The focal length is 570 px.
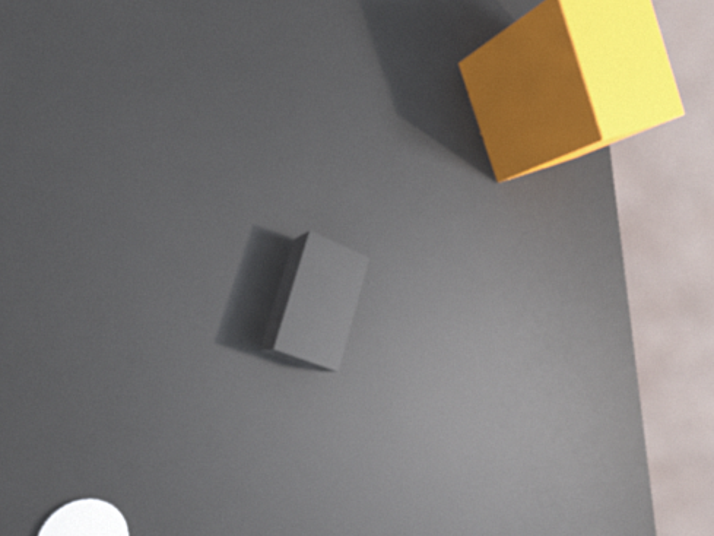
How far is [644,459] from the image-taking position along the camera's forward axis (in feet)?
0.929

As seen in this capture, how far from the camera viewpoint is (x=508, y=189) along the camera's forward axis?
26.4 centimetres

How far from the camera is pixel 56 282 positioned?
16.7 centimetres

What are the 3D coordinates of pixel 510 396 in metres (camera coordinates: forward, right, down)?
(0.246, 0.066, 0.056)

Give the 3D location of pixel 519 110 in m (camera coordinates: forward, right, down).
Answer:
(0.240, 0.066, -0.064)

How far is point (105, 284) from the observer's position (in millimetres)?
174

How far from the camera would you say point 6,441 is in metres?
0.154

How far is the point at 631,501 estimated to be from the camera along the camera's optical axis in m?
0.274

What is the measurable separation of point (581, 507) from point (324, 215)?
17.8cm

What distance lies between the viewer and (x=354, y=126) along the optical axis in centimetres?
22.8

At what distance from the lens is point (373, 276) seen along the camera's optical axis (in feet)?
0.727
